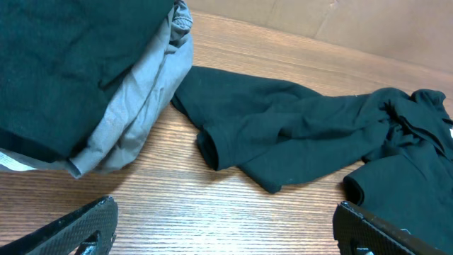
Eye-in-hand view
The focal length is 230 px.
| gripper move toward the grey garment at [144, 95] | 6.8 centimeters to the left, then 1.3 centimeters up, then 11.1 centimeters forward |
| the black fabric at [285, 132] lateral displacement from the gripper axis | 8.1 centimeters to the right |
| the black fabric at [285, 132] forward distance from tips along the approach axis | 21.3 centimeters |
